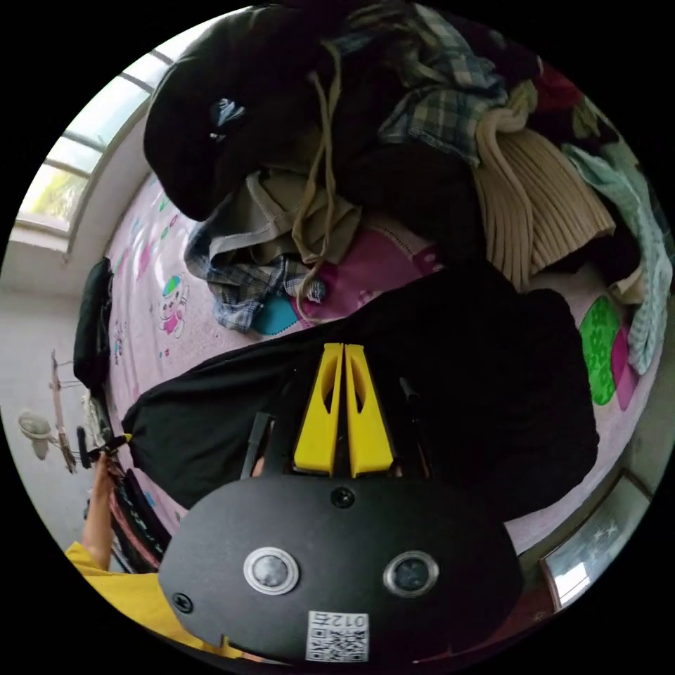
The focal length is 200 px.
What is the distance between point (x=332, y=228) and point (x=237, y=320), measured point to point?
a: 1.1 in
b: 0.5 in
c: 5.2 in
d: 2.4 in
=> c
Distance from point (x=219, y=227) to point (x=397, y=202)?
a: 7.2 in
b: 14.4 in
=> a
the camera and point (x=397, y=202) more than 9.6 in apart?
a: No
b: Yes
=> a
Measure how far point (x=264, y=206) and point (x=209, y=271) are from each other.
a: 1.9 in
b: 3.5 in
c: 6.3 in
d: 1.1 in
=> b
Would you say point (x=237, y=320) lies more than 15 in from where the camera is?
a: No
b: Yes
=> a
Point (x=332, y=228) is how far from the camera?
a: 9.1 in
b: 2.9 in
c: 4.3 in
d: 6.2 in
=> d
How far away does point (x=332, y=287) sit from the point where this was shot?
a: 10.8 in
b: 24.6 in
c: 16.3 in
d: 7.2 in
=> d
